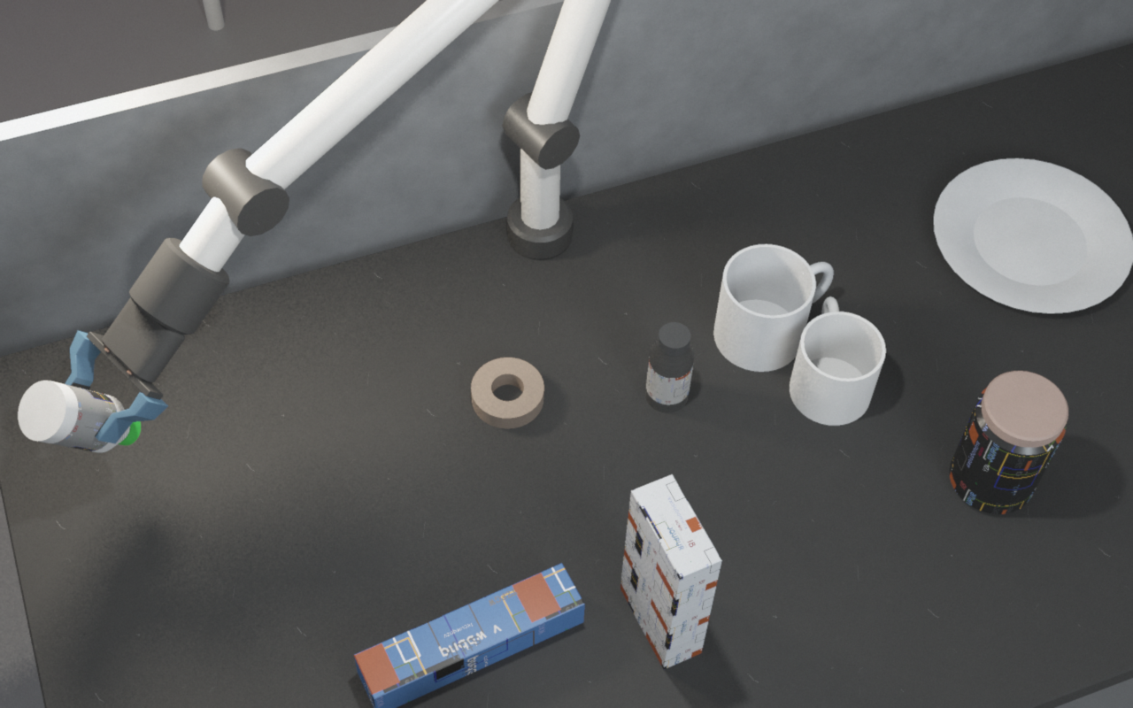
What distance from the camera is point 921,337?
1609 millimetres

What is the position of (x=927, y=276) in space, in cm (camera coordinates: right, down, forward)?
(37.7, -8.1, 165.4)

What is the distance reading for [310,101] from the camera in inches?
57.89

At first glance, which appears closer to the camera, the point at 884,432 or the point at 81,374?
the point at 81,374

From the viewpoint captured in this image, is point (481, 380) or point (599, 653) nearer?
point (599, 653)

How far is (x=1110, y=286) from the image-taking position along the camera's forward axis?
5.356 feet

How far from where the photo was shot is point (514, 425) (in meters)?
1.532

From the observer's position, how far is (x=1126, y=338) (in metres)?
1.614

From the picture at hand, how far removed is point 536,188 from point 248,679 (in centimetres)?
55.0

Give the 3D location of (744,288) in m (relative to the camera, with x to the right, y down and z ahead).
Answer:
(0.181, -0.066, 1.608)

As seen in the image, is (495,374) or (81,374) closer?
(81,374)

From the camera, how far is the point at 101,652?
1.395m

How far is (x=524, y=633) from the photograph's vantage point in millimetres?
1377

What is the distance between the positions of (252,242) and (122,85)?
47.24 inches

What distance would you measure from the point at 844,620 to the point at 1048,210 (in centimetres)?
55.2

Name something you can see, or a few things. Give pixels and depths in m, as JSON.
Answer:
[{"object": "box", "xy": [668, 571], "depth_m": 1.273}, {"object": "jar", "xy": [1009, 442], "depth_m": 1.396}]

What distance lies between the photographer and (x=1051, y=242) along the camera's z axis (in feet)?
5.506

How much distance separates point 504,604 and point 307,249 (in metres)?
0.463
